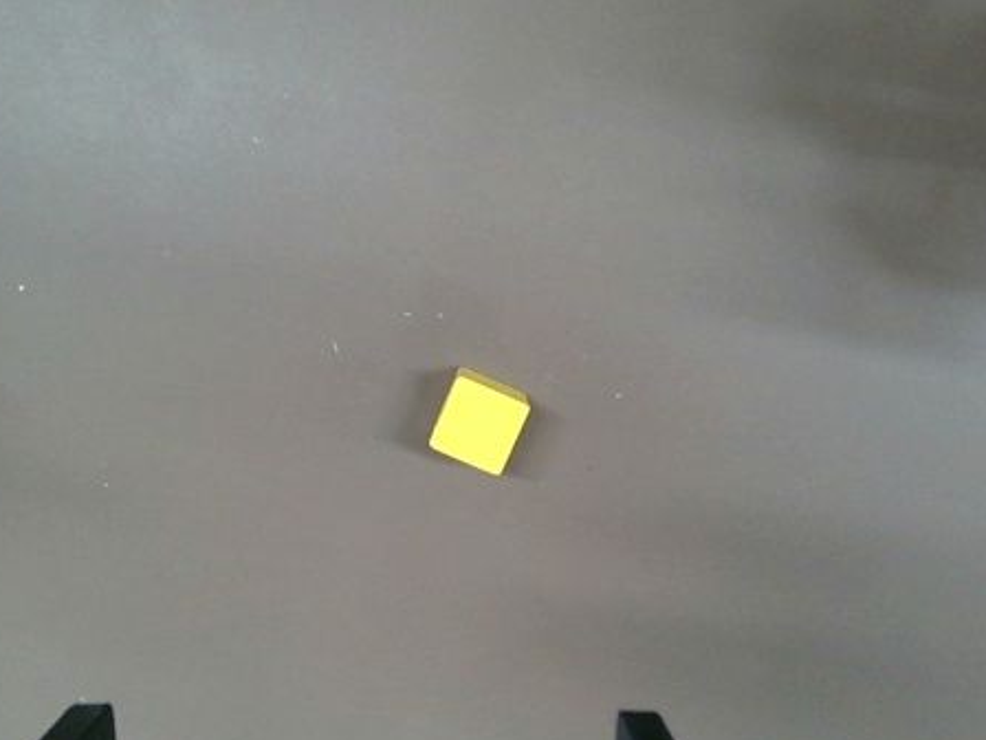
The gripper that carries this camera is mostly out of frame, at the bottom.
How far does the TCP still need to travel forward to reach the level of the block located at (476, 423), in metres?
0.389 metres ahead.
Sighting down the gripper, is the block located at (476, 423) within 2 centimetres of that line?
nope
